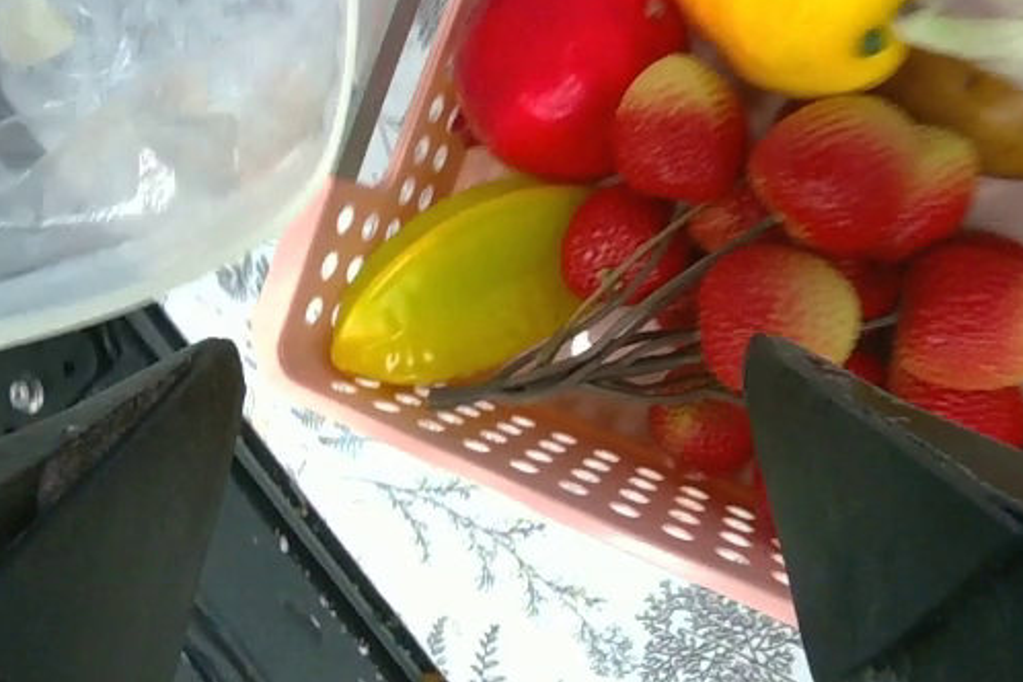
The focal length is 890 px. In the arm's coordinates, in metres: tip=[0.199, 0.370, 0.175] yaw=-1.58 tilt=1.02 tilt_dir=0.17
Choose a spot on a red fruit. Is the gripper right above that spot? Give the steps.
Red fruit: at (574, 21)
Where the gripper would land: (600, 355)
Offset right in the image ≈ -0.005 m
Offset up in the image ≈ 0.094 m
Image right, in the arm's axes = (cos(yaw), sin(yaw)) = (cos(-1.58), sin(-1.58)) = (-0.009, -1.000)
Image up, in the arm's axes = (-sin(yaw), cos(yaw)) = (1.000, -0.009)
Move = offset right × image right + offset up × image up = -0.005 × (-0.009, -1.000) + 0.094 × (1.000, -0.009) = (0.094, 0.004) m
Target = tip + move = (0.199, 0.370) + (0.094, 0.004) = (0.293, 0.374) m
Length of the move = √(0.094² + 0.004²) = 0.094 m
Lined up (within 0.02 m)? 0.094 ≥ 0.02, so no
